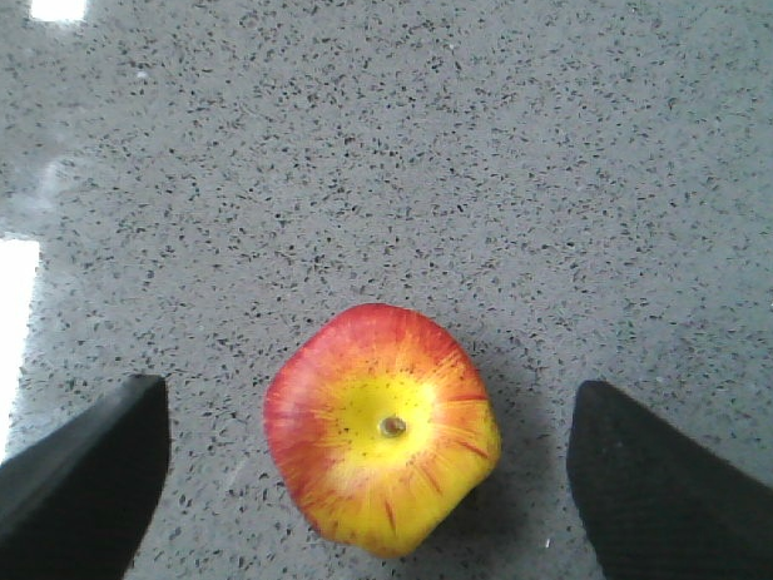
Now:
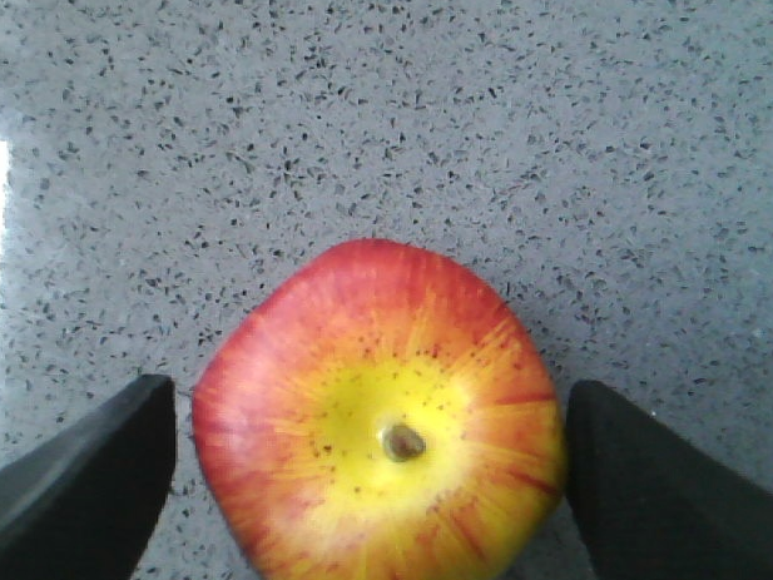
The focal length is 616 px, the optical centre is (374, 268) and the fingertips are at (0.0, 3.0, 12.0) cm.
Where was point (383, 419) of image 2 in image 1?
[381, 413]
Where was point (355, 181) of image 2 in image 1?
[363, 269]
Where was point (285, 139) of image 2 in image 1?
[315, 241]
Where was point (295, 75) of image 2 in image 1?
[322, 198]
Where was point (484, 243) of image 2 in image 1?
[456, 313]
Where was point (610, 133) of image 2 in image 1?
[545, 235]
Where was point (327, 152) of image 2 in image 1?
[344, 250]
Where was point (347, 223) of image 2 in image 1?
[358, 299]
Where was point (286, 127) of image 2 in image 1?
[316, 233]
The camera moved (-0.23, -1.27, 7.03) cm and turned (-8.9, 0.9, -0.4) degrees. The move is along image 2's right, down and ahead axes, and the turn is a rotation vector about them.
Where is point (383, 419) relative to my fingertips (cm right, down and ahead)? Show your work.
In image 1: (381, 413)
Lens distortion: small
With the camera's turn undone = (381, 413) rotated by (8.9, -0.9, 0.4) degrees = (371, 315)
Disparity in y = 315 - 419 = -104 px
Pixels from centre = 315 - 268 = 47 px
Depth = (focal length * move down - pixels from centre * move ahead) / disparity = (616 * (-1.27) - 47 * 7.03) / (-104) = (-782.32 - 330.41) / (-104) = -1112.73 / (-104) = 10.7 cm
Right of the camera = (x - centre x) * depth / focal length = (383 - 374) * 10.7 / 616 = 0.2 cm
Down from the camera = (y - centre y) * depth / focal length = (419 - 268) * 10.7 / 616 = 2.6 cm
Offset = (right, down, depth) - fingertips = (0.2, 2.6, 10.7) - (0.0, 3.0, 12.0) = (0.2, -0.4, -1.3) cm
Between the fingers? yes
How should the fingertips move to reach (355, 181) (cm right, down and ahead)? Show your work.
In image 1: (363, 269)
Lens distortion: small
With the camera's turn undone = (363, 269) rotated by (8.9, -0.9, 0.4) degrees = (353, 172)
Disparity in y = 172 - 181 = -9 px, too small to triangulate
Depth by eye: about 16.7 cm
Right of the camera = (x - centre x) * depth / focal length = (355 - 374) * 16.7 / 616 = -0.5 cm
Down from the camera = (y - centre y) * depth / focal length = (181 - 268) * 16.7 / 616 = -2.4 cm
Offset = (right, down, depth) - fingertips = (-0.5, -2.4, 16.7) - (0.0, 3.0, 12.0) = (-0.5, -5.4, 4.7) cm
Between the fingers? no
